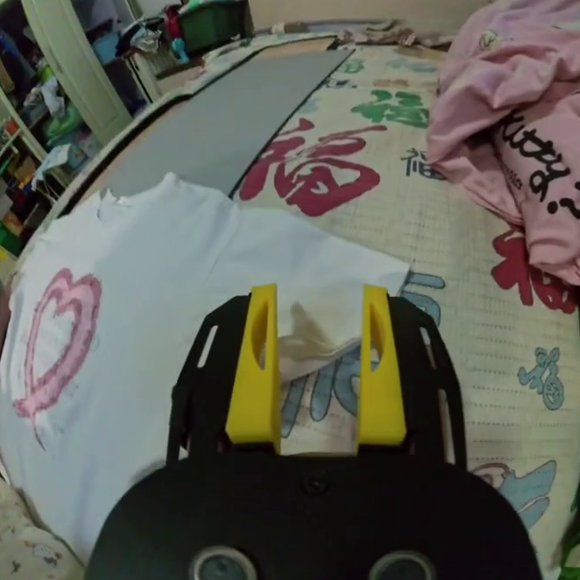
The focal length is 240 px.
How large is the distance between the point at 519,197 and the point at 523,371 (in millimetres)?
274

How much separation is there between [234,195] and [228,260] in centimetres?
15.8

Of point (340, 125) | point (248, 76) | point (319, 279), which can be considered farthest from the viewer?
point (248, 76)

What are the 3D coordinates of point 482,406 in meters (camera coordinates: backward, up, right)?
(-0.207, -0.134, 0.217)

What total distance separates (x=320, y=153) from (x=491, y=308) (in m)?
0.420

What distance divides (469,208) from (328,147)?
303 millimetres

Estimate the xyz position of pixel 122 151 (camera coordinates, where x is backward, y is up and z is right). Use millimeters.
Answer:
(-835, 596, -739)

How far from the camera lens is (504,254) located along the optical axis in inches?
11.10

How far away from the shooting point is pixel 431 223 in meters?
0.333

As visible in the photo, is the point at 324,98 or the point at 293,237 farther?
the point at 324,98

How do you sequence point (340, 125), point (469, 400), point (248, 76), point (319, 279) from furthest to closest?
point (248, 76), point (340, 125), point (319, 279), point (469, 400)

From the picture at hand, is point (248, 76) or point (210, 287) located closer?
point (210, 287)

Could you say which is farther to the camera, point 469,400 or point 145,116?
point 145,116

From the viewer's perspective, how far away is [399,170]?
39.9 cm

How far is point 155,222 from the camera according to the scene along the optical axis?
1.521 feet

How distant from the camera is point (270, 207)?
1.376ft

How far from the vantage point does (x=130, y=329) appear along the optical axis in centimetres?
36.3

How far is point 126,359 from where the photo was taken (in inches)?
13.40

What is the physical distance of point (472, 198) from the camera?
33.7 cm

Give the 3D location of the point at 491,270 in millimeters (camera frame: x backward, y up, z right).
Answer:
(-278, 30, 288)

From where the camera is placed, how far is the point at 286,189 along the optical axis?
0.430 meters

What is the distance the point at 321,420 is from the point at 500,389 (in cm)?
21.9

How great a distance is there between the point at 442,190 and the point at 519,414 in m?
0.368
